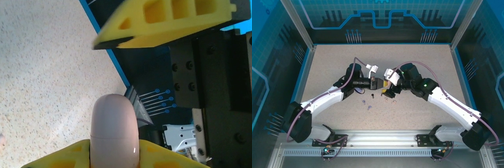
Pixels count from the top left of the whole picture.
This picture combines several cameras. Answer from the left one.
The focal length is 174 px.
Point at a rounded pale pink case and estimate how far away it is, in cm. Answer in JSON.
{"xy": [114, 145], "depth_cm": 6.4}
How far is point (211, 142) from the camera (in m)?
0.12
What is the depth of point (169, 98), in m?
0.72
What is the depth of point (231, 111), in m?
0.11
